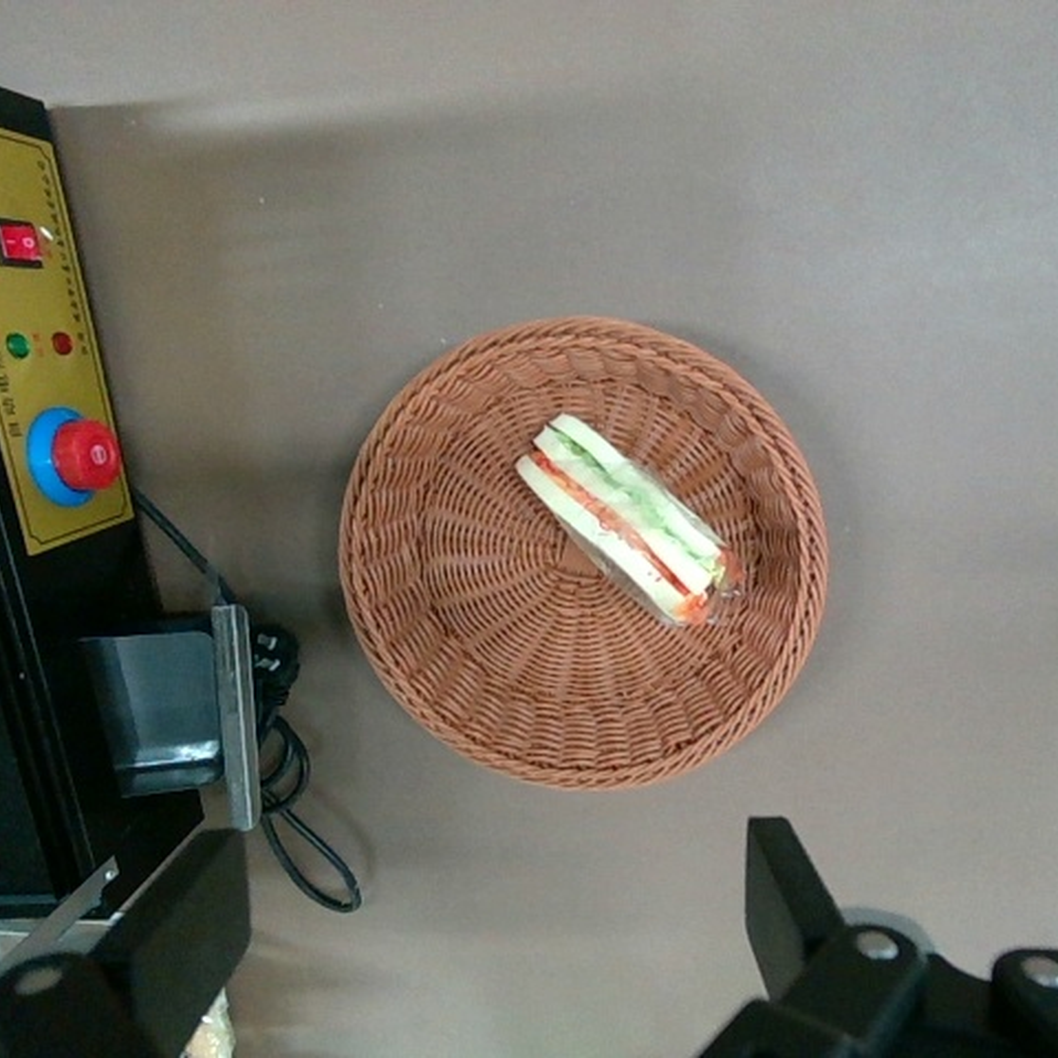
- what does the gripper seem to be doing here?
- It looks like a pick-and-place job with a wrapped sandwich and a basket, though the photo doesn't show whether it's being put in or taken out.
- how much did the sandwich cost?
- Can't tell the price from this photo.
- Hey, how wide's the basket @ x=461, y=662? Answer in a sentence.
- The basket @ x=461, y=662 has a width of 29.4 cm.
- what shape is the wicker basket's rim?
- The rim is round.
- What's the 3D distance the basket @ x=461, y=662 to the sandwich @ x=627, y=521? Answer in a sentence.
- From the basket @ x=461, y=662 to the sandwich @ x=627, y=521 it is 16.9 cm.
